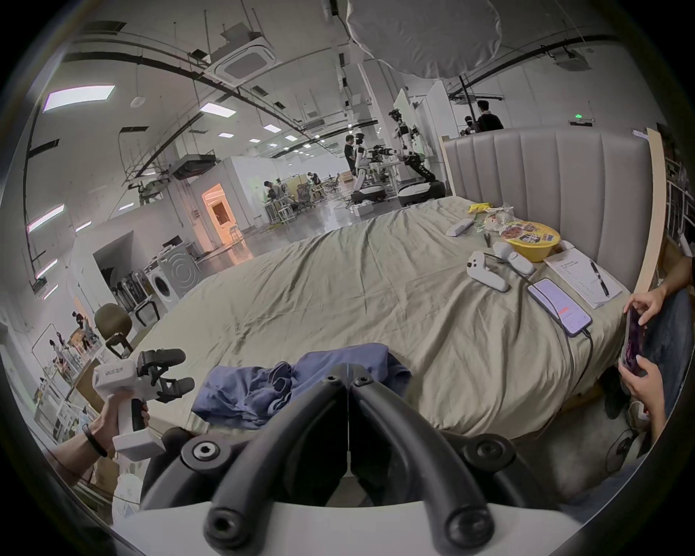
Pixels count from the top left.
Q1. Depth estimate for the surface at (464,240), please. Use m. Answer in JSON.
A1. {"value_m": 0.61}

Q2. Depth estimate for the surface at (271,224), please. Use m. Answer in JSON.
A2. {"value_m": 6.33}

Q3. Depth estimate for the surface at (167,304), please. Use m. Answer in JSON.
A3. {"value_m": 2.30}

